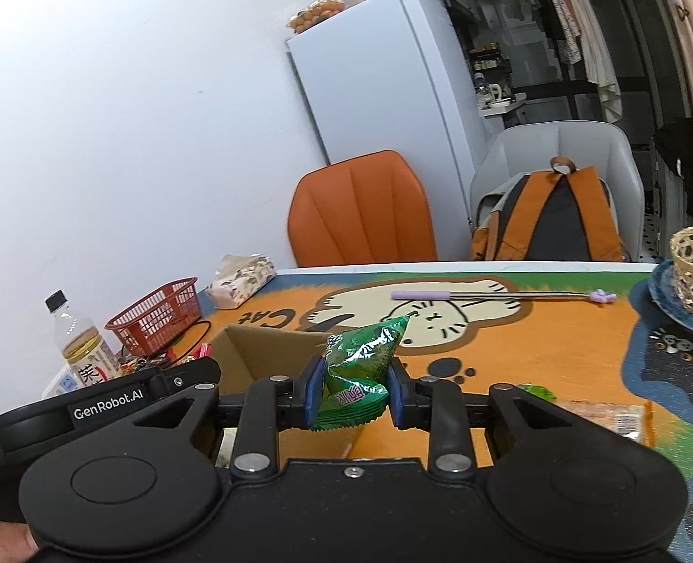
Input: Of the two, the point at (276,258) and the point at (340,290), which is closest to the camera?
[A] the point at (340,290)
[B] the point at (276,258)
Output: A
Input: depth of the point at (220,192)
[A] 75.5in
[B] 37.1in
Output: B
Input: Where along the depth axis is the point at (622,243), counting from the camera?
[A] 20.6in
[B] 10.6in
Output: A
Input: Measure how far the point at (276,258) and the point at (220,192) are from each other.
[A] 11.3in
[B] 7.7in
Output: A
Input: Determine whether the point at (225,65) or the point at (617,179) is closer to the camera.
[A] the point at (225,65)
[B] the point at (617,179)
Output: B
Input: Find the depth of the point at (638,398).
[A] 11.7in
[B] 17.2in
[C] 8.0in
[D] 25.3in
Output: C
